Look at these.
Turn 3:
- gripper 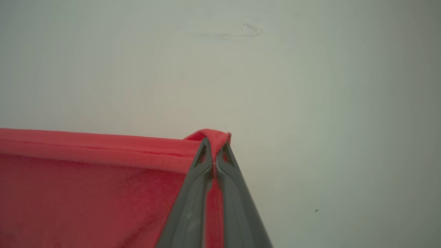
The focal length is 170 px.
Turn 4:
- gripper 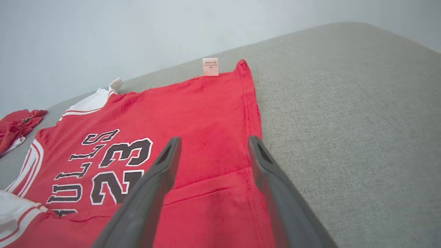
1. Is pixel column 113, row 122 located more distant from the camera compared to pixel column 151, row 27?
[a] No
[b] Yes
a
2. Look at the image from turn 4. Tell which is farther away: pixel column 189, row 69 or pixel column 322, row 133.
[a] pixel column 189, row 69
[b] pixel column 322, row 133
a
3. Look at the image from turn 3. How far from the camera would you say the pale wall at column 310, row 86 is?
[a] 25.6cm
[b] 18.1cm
a
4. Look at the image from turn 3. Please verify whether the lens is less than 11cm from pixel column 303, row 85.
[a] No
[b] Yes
a
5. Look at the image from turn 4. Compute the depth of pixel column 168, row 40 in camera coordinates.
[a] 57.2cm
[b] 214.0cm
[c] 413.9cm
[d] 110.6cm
a
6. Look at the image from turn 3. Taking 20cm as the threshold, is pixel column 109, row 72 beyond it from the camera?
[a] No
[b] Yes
b
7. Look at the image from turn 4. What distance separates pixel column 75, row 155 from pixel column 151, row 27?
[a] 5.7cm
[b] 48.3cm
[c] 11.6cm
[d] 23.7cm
b
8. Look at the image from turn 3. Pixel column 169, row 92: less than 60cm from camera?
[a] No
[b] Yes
b
